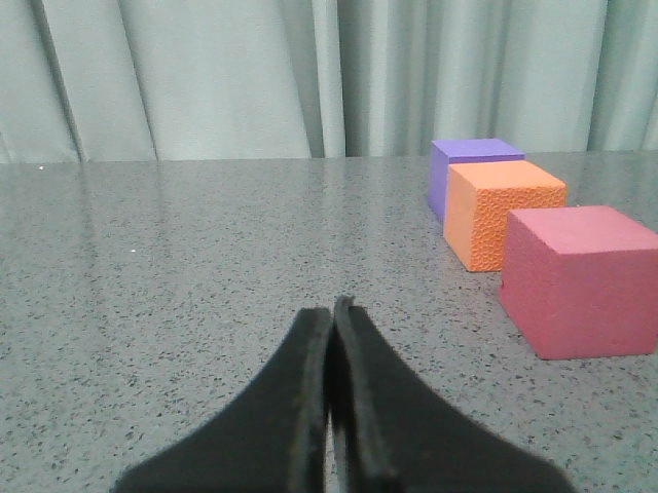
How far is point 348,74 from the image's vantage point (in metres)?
0.643

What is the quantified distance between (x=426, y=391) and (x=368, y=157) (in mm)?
566

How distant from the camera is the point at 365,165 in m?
0.599

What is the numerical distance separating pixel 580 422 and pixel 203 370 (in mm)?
173

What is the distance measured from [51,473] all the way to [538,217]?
0.829 ft

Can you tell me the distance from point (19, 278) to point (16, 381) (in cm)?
12.6

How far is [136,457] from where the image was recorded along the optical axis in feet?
0.663

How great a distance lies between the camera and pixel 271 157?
643 mm

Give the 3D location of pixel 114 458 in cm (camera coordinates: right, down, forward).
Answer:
(-8.6, 9.3, 20.2)

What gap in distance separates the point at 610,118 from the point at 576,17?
0.136 metres

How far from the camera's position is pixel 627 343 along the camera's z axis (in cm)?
25.1

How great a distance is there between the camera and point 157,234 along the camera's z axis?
41.7 centimetres

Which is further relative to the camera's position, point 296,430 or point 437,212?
point 437,212

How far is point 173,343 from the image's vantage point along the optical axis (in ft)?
0.896

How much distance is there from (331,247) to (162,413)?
189 mm

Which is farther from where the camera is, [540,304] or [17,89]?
[17,89]

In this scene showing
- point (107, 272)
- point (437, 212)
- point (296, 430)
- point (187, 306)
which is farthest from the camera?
point (437, 212)

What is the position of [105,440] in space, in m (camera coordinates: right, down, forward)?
(-0.093, 0.090, 0.211)

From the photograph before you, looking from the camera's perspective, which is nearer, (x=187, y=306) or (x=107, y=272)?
(x=187, y=306)

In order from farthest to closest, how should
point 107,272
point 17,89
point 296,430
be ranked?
point 17,89, point 107,272, point 296,430

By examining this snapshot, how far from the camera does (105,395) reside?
0.775ft

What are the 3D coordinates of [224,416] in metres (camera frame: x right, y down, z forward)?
(-0.015, 0.027, 0.072)

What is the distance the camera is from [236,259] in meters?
0.370
